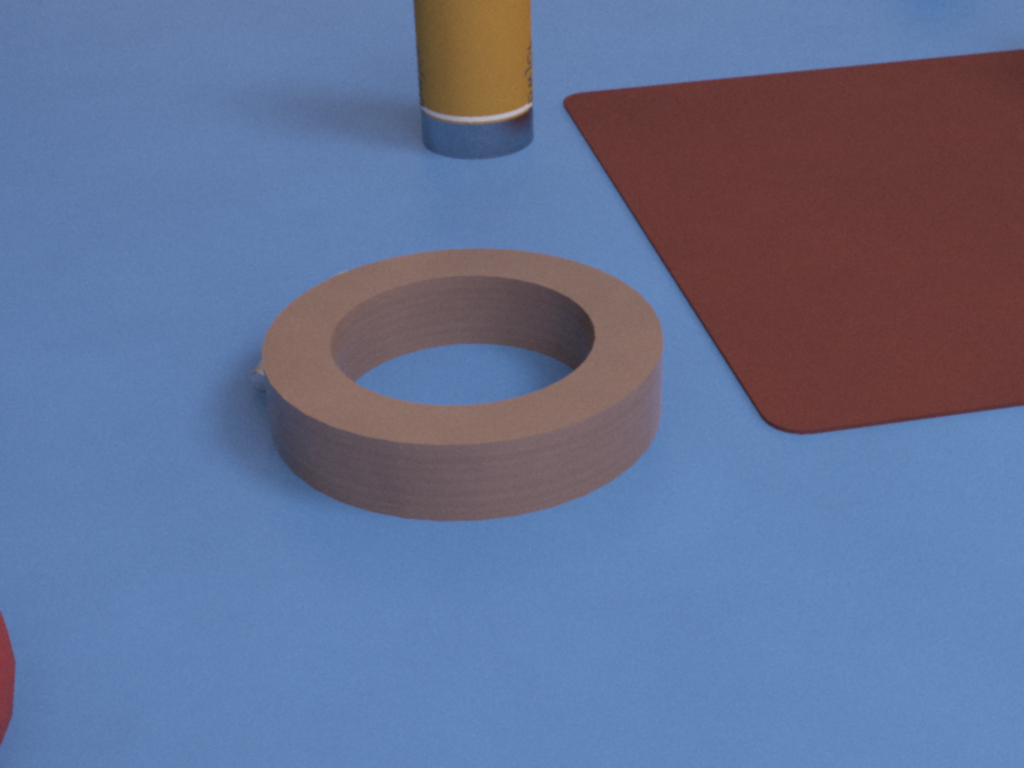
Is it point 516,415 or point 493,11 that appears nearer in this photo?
point 516,415

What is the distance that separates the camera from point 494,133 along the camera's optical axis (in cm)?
61.2

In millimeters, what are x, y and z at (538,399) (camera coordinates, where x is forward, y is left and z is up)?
(412, -7, -4)

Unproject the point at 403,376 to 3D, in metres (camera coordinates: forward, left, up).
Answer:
(0.472, 0.033, 0.002)

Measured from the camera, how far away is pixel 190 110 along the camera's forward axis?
67.4 centimetres

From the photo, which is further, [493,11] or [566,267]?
[493,11]

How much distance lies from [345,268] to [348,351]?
81 mm

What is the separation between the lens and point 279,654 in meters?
0.36

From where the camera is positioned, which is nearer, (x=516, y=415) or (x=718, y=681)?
(x=718, y=681)

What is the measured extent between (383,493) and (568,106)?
299mm

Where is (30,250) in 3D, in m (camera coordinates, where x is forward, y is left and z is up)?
(0.557, 0.173, 0.048)

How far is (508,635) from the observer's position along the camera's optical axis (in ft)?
1.20

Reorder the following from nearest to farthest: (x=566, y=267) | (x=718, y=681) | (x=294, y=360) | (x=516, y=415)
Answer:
(x=718, y=681) < (x=516, y=415) < (x=294, y=360) < (x=566, y=267)

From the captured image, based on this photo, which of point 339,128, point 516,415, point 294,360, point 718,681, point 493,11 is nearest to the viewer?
point 718,681

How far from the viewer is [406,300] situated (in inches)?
18.69

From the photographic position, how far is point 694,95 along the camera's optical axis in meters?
0.67

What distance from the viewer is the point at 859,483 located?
1.365ft

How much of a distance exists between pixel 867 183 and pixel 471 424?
24.6cm

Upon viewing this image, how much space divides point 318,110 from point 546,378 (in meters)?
0.25

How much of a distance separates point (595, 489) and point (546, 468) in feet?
0.07

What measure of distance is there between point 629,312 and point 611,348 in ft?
0.07

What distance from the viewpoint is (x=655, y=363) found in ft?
1.40

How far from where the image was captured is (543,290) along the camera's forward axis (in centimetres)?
46.9
